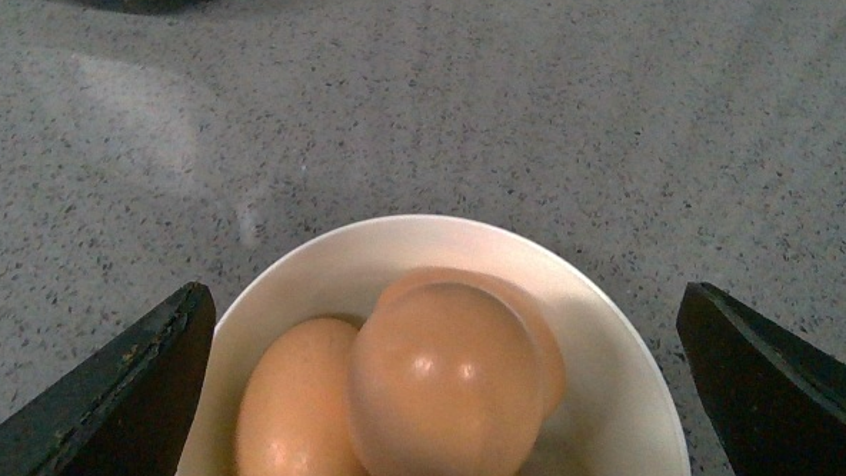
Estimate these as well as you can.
| sideways offset of the white bowl near (346,258) from fingertips (centimetres; count right as positive) | -2.1 |
| claw alignment to the top egg near (430,408) (centimetres; count right and up as positive) | [-0.1, -1.8] |
| approach-axis distance from fingertips to the white bowl near (346,258) (centimetres) | 5.4 |
